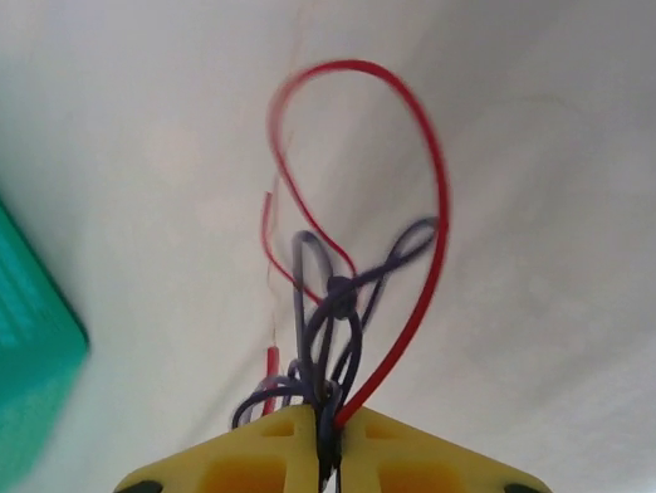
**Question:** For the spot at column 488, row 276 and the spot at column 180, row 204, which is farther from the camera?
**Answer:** The spot at column 180, row 204

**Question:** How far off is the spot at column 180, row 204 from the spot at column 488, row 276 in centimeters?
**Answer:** 14.6 cm

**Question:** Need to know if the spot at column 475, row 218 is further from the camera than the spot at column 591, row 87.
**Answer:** Yep

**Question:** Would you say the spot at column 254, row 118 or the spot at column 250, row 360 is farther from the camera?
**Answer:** The spot at column 250, row 360

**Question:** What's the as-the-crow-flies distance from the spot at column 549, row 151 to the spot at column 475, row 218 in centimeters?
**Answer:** 2.9 cm

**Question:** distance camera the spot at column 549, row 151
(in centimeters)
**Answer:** 13.9 cm

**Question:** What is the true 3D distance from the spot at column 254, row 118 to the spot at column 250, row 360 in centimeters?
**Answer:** 10.8 cm

